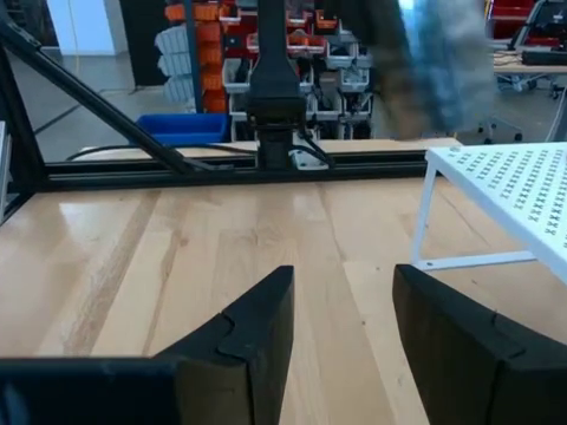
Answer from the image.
### Ranking the point at (200, 285) and the point at (491, 170) by distance from the camera, which comes out farther?
point at (200, 285)

### Estimate how far from the lens the point at (509, 156) is. Answer in cm. Digits only.
33.3

### Please report the distance between the lens and the point at (307, 83). Answer in cm. Digits only.
206.1

### Is the point at (177, 168) nearer than 40 cm to the camera or not?
no

### Estimate depth: the point at (233, 97). Answer in cm. Digits only.
215.2

### The point at (26, 282): more than 80 cm from the lens or not?
no

